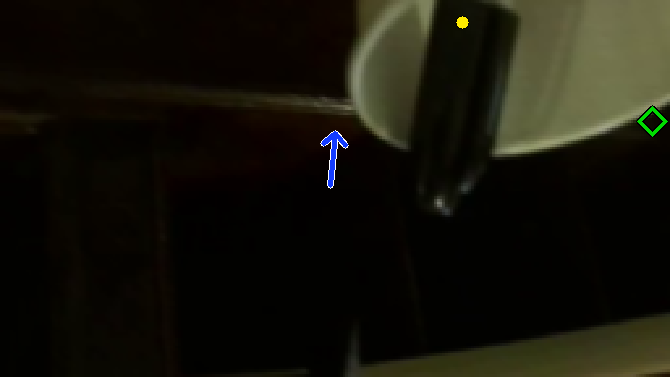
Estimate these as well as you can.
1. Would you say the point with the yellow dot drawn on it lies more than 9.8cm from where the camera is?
Yes.
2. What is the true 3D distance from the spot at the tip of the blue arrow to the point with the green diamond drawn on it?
Roughly 21.3cm.
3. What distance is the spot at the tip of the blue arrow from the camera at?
Roughly 39.5cm.
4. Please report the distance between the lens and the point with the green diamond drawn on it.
Roughly 44.6cm.
